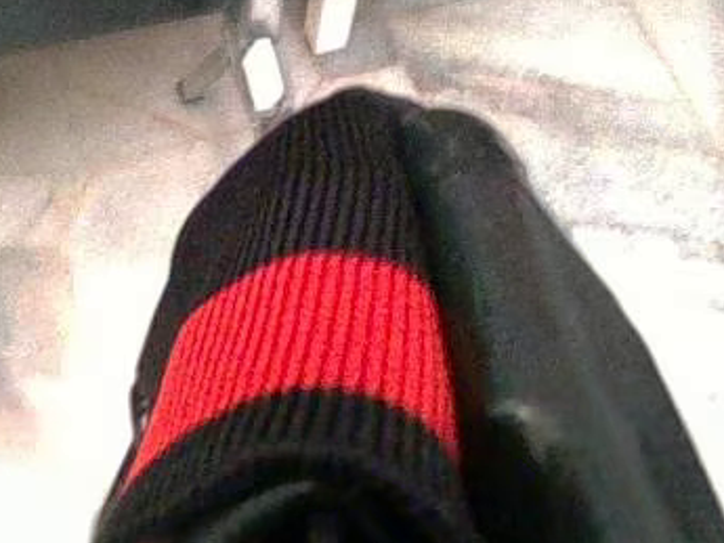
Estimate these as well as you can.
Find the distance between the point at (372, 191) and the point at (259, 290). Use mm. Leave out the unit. 13
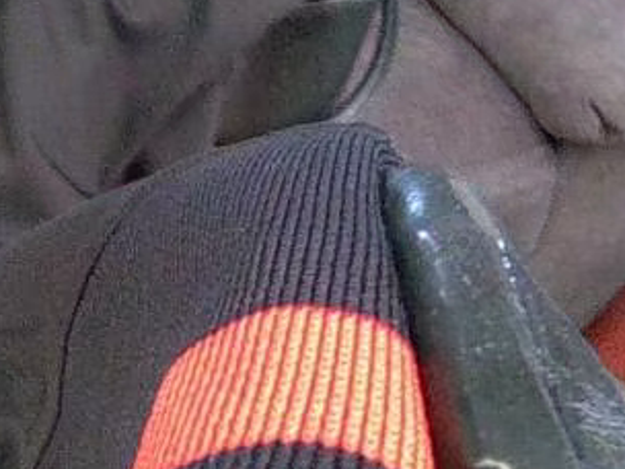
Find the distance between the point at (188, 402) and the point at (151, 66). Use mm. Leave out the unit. 332
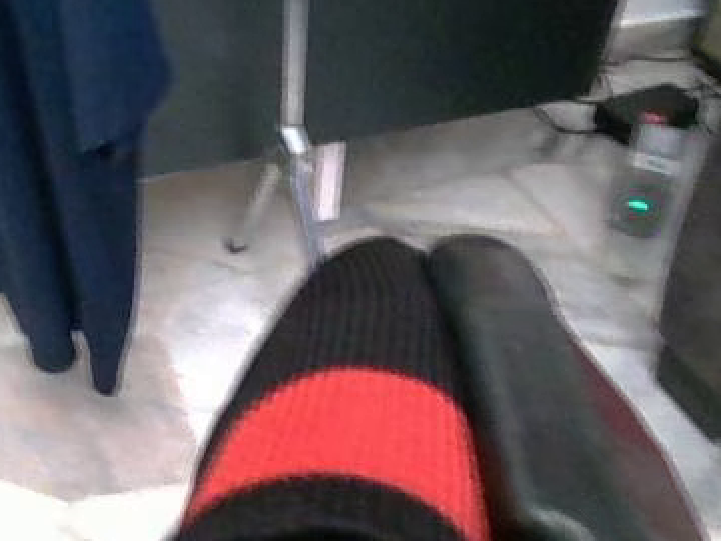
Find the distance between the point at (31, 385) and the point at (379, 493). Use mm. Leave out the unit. 1048
